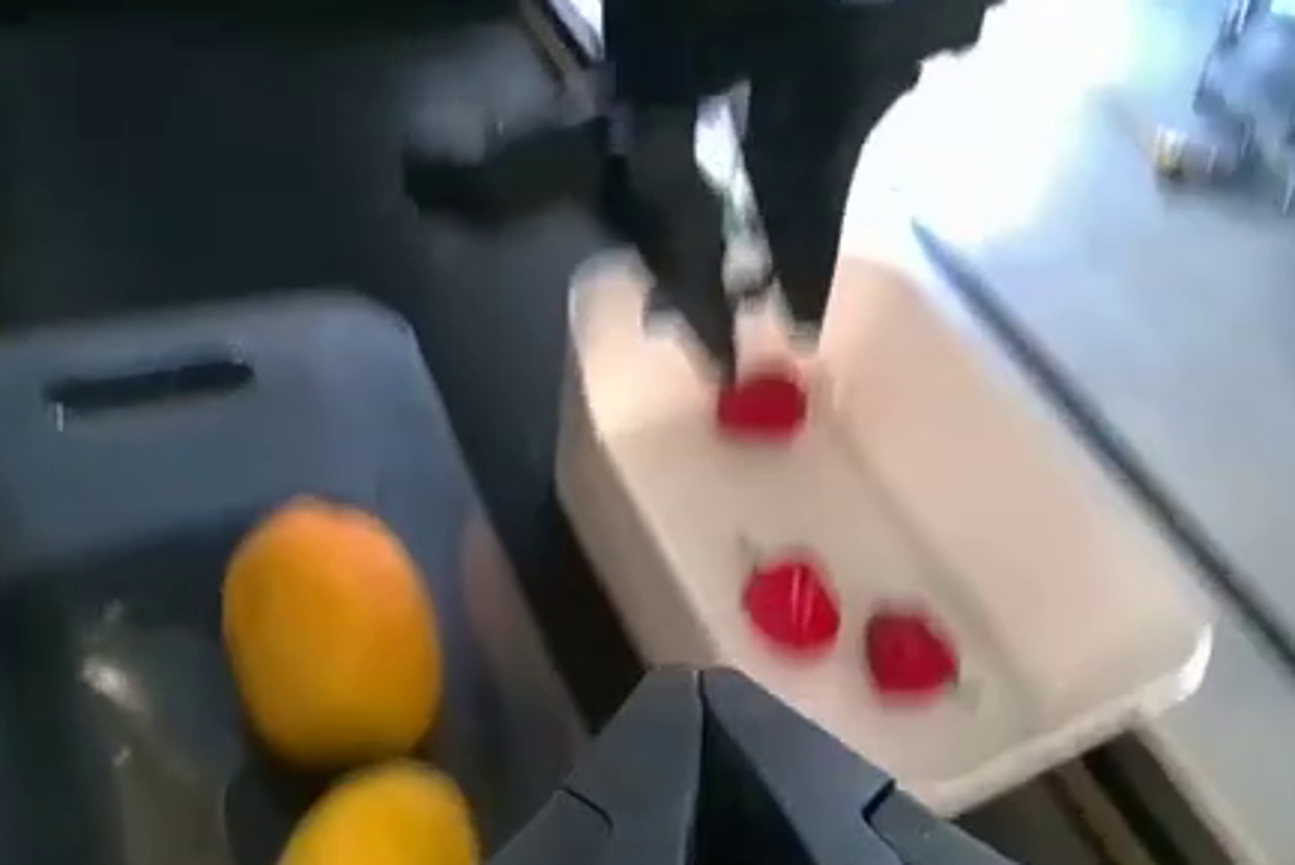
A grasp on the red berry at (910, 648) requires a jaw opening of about 2.9 cm.
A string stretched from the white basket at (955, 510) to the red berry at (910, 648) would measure 6.4 cm.
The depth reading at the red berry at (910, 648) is 32.8 cm.
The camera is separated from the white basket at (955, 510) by 36.1 cm.
